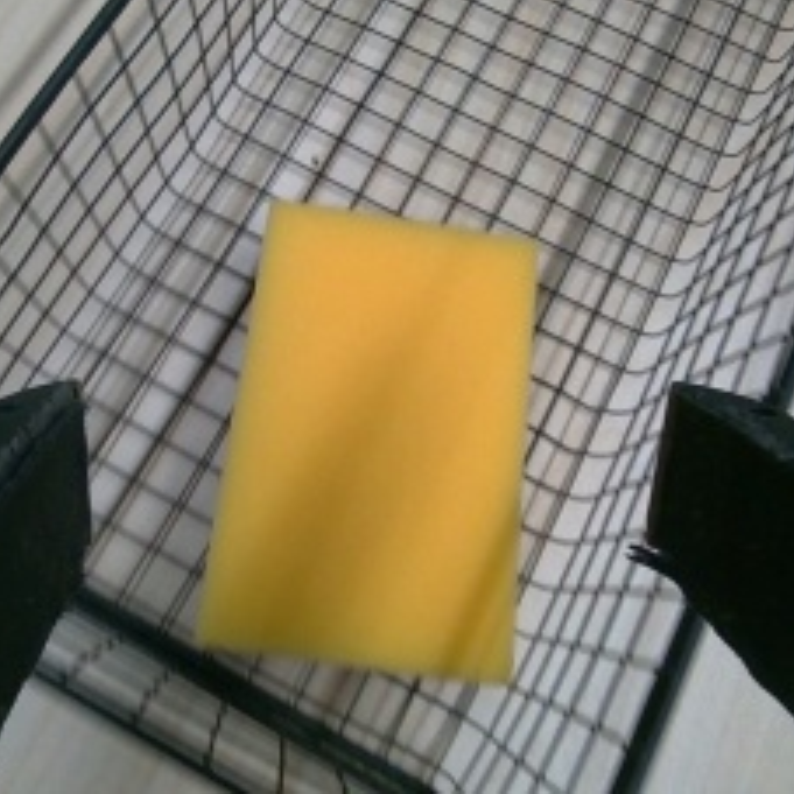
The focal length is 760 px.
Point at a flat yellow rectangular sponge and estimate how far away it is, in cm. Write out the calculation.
Location: (376, 445)
Endpoints: (350, 665), (410, 221)
Size in pixels = √((410 - 350)² + (665 - 221)²) = 448 px
True size ≈ 10.4 cm
Depth = focal length · true size / size in pixels = 760 · 10.4 / 448 = 17.6 cm
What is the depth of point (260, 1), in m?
0.229
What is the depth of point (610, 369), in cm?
21.4
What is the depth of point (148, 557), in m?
0.197
